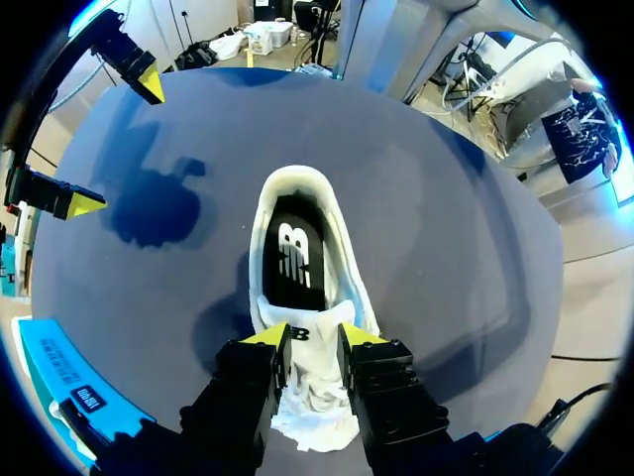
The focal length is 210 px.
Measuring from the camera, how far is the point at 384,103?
0.975 ft

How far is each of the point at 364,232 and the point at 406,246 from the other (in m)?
0.060

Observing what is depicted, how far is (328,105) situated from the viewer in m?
0.281

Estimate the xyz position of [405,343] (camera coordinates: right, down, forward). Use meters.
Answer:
(0.113, 0.127, 0.224)

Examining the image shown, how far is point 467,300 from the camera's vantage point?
0.243 metres

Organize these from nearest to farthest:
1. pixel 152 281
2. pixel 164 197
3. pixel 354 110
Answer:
1. pixel 152 281
2. pixel 164 197
3. pixel 354 110

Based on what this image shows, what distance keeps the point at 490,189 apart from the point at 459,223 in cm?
14.5

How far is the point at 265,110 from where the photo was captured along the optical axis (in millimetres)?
269

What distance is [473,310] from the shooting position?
0.791ft

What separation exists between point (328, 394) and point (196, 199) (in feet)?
0.835

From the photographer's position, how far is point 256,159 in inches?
9.86

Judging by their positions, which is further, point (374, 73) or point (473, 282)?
point (374, 73)

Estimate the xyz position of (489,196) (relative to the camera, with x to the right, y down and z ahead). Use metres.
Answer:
(0.330, -0.087, 0.287)

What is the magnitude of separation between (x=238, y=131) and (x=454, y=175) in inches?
13.72

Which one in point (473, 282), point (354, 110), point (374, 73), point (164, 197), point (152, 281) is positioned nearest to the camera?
point (152, 281)

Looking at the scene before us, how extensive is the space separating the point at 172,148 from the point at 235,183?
0.139 meters

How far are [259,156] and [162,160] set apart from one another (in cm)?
15.9

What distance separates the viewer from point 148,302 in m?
0.200

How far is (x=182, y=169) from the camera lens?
0.782 feet

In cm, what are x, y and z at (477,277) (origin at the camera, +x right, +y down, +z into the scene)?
(25.4, 5.4, 25.2)

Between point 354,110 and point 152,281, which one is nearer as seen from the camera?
point 152,281

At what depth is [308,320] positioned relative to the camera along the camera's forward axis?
11.6 centimetres

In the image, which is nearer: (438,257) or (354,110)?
(438,257)
